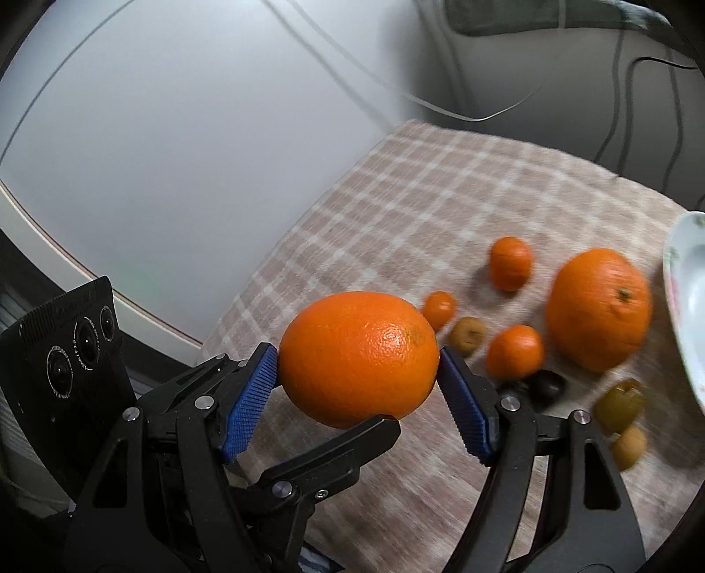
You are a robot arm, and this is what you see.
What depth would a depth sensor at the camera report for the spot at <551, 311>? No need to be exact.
approx. 13 centimeters

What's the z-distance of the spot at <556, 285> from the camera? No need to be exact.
approx. 13 centimeters

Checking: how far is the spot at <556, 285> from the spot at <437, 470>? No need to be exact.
approx. 13 centimeters

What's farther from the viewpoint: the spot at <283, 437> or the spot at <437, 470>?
the spot at <283, 437>

